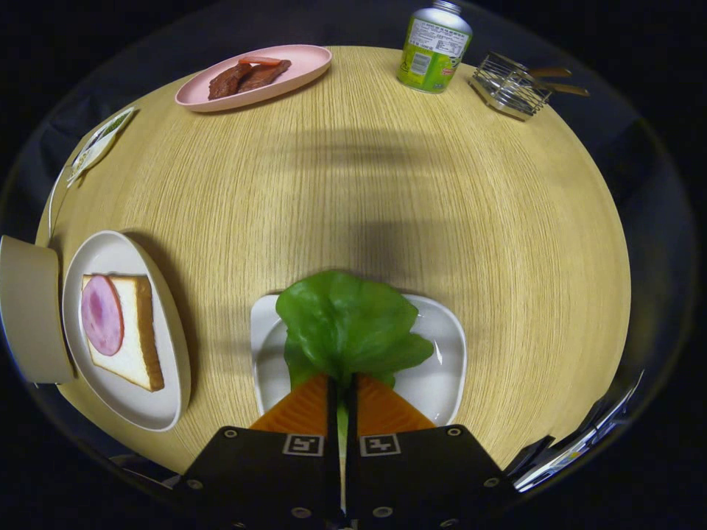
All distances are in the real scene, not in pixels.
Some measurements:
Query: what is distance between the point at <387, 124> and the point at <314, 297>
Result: approx 19cm
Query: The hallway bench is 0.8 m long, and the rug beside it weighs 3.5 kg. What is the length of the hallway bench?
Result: 0.8 m.
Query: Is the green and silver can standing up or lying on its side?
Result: Standing upright.
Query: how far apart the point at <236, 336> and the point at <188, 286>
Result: Straight line: 6cm.
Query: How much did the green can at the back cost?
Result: Can't tell from the photo.
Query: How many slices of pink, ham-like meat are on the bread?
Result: There is one slice on the bread.
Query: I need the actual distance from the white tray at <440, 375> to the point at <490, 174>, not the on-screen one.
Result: Around 20cm.
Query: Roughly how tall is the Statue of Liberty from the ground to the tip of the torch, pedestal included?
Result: It is about 93 metres tall, including the pedestal.
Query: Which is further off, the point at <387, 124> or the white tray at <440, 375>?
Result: The point at <387, 124> is farther.
